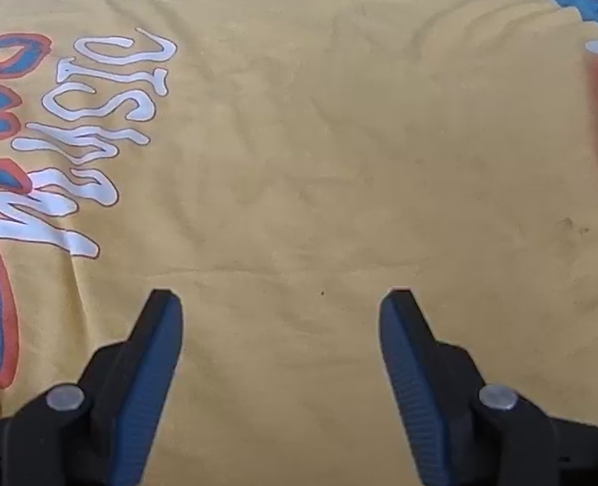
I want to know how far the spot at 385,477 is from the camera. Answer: 244 mm.
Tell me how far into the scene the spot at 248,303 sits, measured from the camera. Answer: 304 mm.
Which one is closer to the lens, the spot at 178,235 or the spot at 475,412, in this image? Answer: The spot at 475,412.
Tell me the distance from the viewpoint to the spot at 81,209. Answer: 332 mm.
